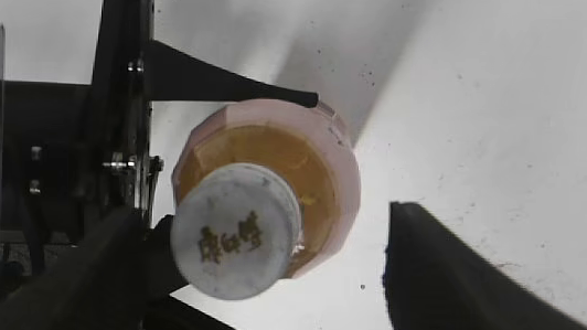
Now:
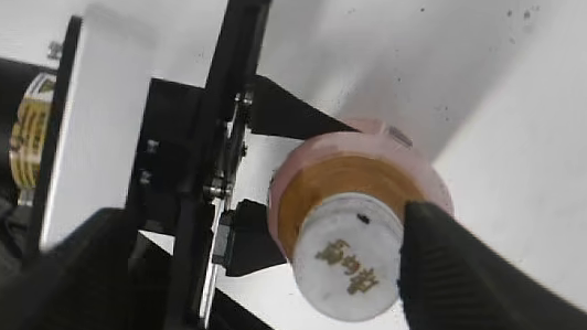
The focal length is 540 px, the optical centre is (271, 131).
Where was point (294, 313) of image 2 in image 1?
[255, 307]
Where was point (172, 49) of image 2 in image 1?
[85, 56]
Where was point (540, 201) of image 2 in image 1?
[476, 150]
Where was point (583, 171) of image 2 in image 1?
[513, 113]
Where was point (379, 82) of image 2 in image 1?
[299, 56]
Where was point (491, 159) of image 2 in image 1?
[422, 116]
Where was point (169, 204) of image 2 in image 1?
[69, 212]
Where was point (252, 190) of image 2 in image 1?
hidden
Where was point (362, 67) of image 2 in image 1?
[280, 44]
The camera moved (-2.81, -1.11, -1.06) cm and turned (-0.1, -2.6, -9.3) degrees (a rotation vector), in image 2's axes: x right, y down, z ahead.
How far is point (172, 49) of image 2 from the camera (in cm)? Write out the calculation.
In image 1: (85, 56)
Lens distortion: small
Corrected for the turn = (85, 56) rotated by (0.1, 2.6, 9.3) degrees = (126, 29)
Parallax in x = 126 − 172 = -46 px
Pixels from centre = 126 − 271 = -145 px
Depth = (focal length × move right − pixels from centre × move ahead) / parallax = (540 × (-2.81) − (-145) × (-1.06)) / (-46) = (-1517.4 − 153.7) / (-46) = -1671.1 / (-46) = 36.3 cm
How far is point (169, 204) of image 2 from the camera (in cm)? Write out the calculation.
In image 1: (69, 212)
Lens distortion: small
Corrected for the turn = (69, 212) rotated by (0.1, 2.6, 9.3) degrees = (86, 179)
Parallax in x = 86 − 169 = -83 px
Pixels from centre = 86 − 271 = -185 px
Depth = (focal length × move right − pixels from centre × move ahead) / parallax = (540 × (-2.81) − (-185) × (-1.06)) / (-83) = (-1517.4 − 196.1) / (-83) = -1713.5 / (-83) = 20.6 cm
